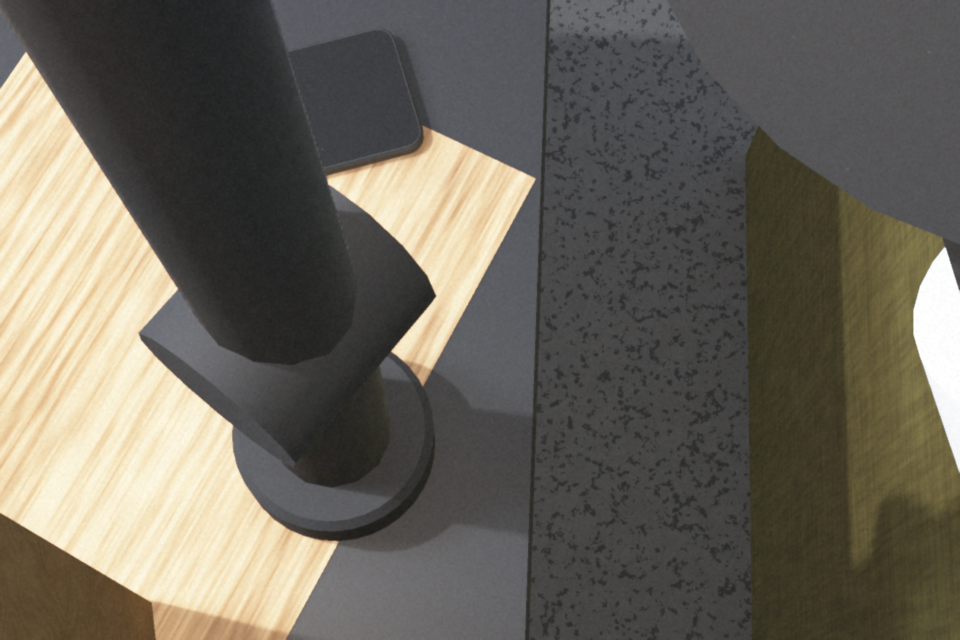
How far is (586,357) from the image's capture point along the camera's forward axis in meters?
1.422

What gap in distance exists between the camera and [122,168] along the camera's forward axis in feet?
1.124

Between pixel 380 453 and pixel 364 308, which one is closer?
pixel 364 308

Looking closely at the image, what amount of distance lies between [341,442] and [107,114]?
29.1cm

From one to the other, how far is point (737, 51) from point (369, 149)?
1.821ft

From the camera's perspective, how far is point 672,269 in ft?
4.761

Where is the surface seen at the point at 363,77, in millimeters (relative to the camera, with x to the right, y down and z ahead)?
(-61, -127, 754)

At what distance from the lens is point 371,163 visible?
2.446 ft

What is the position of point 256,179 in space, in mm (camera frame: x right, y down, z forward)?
(-55, -35, 356)

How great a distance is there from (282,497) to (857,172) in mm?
489

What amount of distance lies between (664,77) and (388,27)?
2.592 ft

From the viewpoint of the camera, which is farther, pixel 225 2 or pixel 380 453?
pixel 380 453

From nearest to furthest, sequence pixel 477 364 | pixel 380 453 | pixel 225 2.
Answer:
pixel 225 2 < pixel 380 453 < pixel 477 364

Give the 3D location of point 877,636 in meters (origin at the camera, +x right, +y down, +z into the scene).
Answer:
(0.253, 0.202, 0.916)

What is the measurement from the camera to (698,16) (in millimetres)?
196

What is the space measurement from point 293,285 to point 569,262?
1.043 meters

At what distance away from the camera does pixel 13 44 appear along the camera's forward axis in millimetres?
769

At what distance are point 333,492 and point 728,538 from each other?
30.74 inches

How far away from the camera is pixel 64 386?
0.710 metres

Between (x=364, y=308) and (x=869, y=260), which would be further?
(x=869, y=260)

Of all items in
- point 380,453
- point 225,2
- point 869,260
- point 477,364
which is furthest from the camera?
point 869,260

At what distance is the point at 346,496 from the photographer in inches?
25.90

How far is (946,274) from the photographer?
239mm
